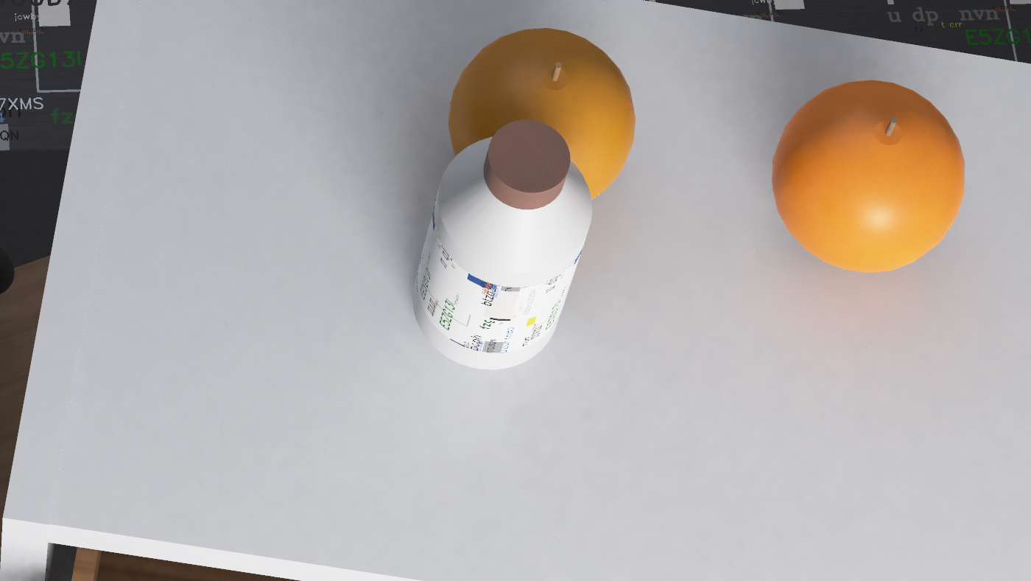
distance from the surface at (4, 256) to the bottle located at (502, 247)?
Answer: 0.57 metres or so.
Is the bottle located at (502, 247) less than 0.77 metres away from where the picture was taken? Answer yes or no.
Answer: no
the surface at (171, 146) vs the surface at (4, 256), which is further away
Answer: the surface at (4, 256)
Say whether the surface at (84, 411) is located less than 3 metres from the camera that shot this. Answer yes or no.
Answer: yes
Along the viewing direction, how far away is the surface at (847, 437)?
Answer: 1.48 metres.
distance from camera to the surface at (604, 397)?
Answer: Roughly 1.47 metres.
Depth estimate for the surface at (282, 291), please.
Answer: The depth is 1.47 metres.
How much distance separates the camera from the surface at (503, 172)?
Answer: About 1.37 metres from the camera.
